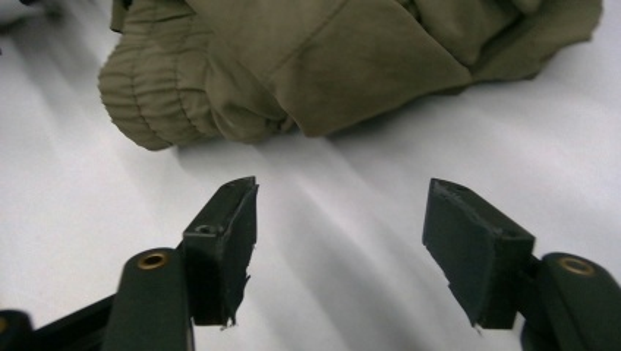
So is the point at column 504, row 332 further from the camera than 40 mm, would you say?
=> Yes.
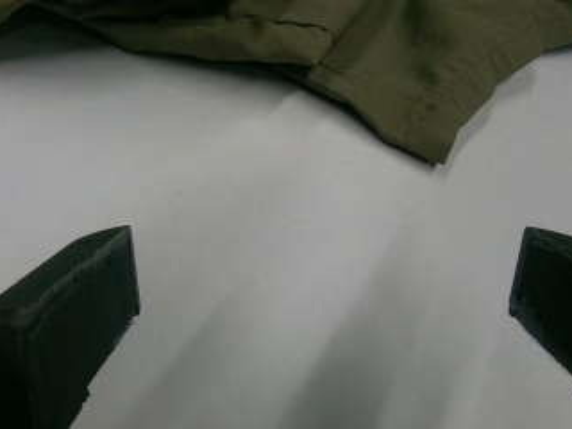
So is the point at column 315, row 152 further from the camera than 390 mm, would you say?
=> No.
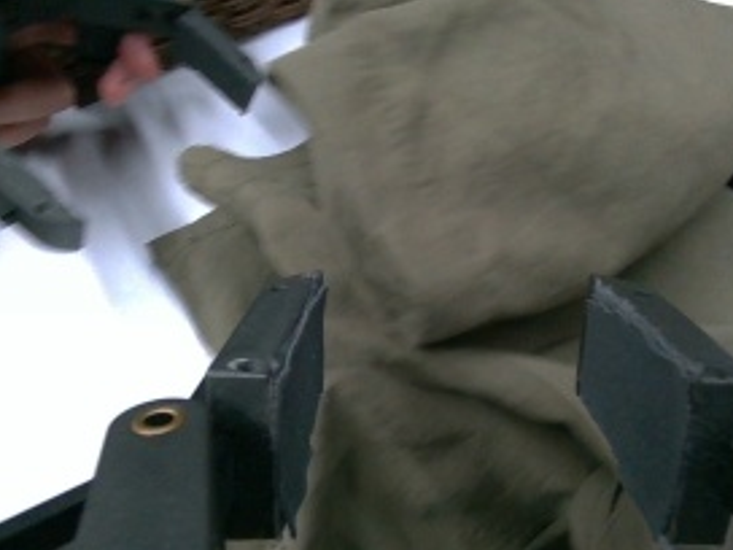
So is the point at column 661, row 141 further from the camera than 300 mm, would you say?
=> No.
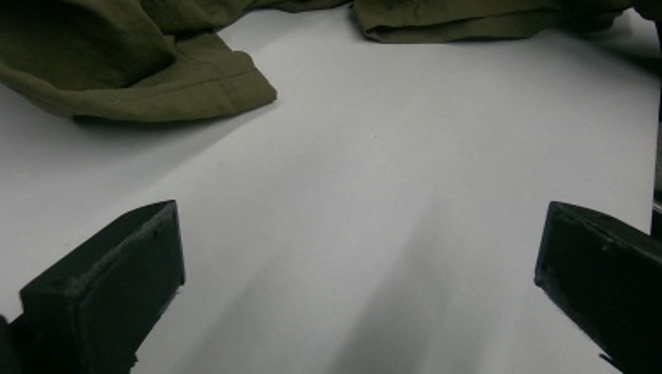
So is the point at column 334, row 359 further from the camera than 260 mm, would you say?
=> No.
